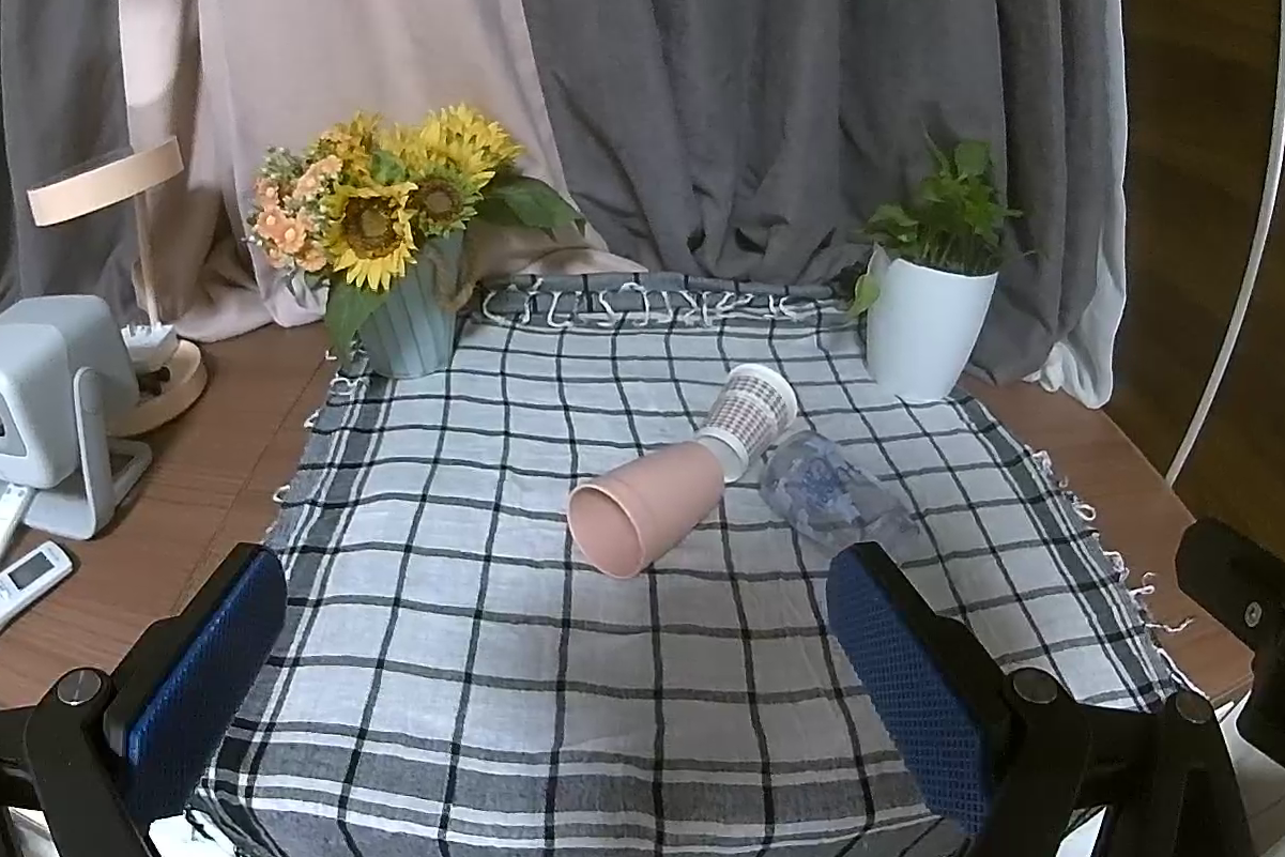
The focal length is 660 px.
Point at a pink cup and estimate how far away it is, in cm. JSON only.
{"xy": [638, 511], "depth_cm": 42.3}
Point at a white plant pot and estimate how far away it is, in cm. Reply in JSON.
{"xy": [923, 323], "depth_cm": 58.3}
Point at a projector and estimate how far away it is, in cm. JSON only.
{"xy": [26, 395], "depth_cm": 38.9}
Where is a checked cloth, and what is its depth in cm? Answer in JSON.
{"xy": [465, 714], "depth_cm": 35.6}
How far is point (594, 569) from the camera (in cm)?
46.1
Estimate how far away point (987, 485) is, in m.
0.506
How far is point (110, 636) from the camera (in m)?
0.386
